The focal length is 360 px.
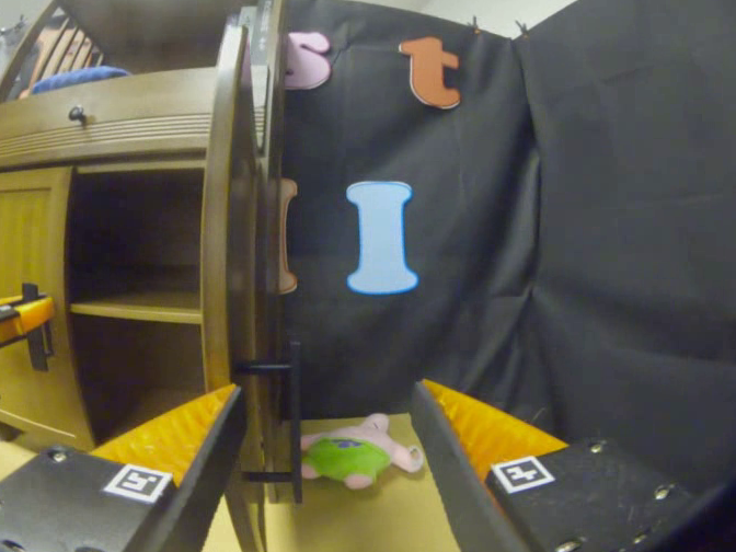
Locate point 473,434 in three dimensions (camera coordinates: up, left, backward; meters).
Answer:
(-0.062, -0.038, -0.107)

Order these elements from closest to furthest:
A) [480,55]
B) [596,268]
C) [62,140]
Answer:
[62,140], [596,268], [480,55]

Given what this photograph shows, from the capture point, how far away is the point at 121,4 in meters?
0.450

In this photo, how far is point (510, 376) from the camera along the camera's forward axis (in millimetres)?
986

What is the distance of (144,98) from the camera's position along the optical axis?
1.173ft

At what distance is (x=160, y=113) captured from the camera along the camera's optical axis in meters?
0.365

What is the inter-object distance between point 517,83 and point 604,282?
2.577 ft

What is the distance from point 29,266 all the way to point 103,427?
0.329 m

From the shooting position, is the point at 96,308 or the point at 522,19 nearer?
the point at 96,308

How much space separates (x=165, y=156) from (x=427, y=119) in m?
0.757

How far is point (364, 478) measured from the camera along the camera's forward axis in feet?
1.648

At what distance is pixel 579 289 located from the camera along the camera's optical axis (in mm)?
815

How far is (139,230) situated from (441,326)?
2.620ft

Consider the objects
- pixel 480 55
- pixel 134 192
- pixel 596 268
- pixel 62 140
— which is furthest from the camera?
pixel 480 55

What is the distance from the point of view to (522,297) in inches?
38.37

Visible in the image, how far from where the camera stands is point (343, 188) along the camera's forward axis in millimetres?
839

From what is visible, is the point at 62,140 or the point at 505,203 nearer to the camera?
the point at 62,140

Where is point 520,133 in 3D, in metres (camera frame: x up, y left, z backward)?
(0.488, -0.497, -0.947)

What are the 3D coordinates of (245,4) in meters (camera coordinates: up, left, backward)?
(0.758, 0.276, -0.581)

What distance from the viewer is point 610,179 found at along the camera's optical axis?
0.728m

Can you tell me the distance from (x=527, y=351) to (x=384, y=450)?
0.622 metres

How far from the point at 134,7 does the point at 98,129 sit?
59.0 centimetres

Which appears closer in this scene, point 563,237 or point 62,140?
point 62,140
